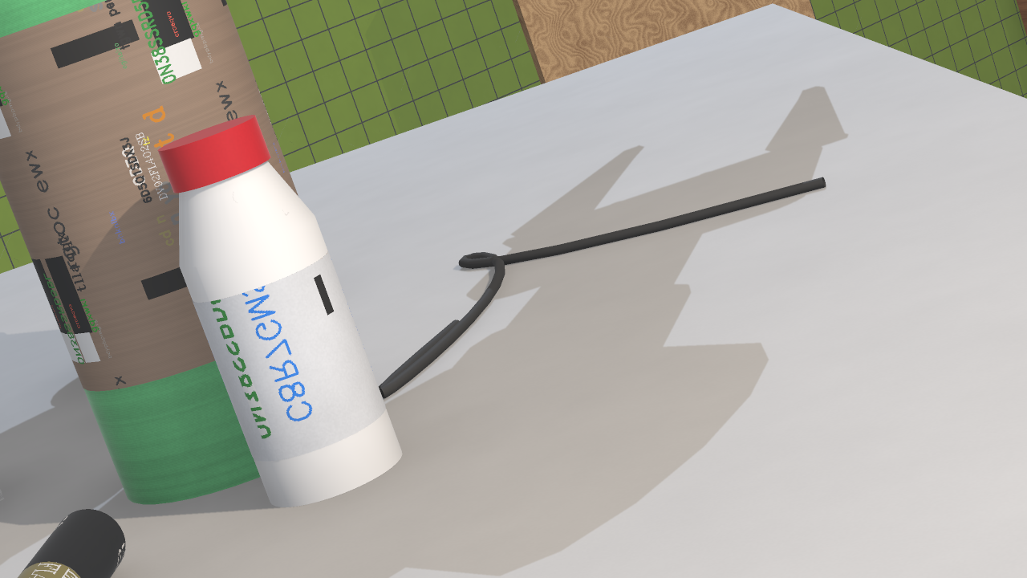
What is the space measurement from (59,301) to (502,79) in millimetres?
3179

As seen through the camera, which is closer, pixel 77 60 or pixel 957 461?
pixel 957 461

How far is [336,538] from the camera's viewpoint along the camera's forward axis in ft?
1.895

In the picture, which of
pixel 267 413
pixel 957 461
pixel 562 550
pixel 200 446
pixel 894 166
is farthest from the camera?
pixel 894 166

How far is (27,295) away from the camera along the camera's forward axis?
1273 mm

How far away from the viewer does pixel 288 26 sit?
3.582m

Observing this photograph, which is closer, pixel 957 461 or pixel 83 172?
pixel 957 461

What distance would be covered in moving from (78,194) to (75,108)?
0.027 m

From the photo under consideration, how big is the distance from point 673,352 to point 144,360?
16.5 cm

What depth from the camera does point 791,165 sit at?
86.1 cm

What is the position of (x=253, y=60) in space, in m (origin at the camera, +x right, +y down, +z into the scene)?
(-0.434, -0.381, 3.543)

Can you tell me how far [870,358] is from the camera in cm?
57.0

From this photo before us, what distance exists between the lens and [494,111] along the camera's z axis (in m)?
1.363

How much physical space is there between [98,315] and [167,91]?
0.242ft

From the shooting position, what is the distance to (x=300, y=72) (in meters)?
3.593

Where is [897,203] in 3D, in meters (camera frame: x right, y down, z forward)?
(0.133, -0.030, 0.734)

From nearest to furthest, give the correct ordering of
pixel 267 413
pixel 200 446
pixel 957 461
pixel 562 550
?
pixel 957 461 < pixel 562 550 < pixel 267 413 < pixel 200 446

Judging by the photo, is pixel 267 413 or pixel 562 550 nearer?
pixel 562 550

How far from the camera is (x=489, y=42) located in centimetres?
381.2

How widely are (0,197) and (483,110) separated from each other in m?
2.055

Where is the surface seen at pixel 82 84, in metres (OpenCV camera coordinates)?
(-0.131, -0.062, 0.642)

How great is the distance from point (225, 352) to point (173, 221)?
58mm

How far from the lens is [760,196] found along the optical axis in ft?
2.646
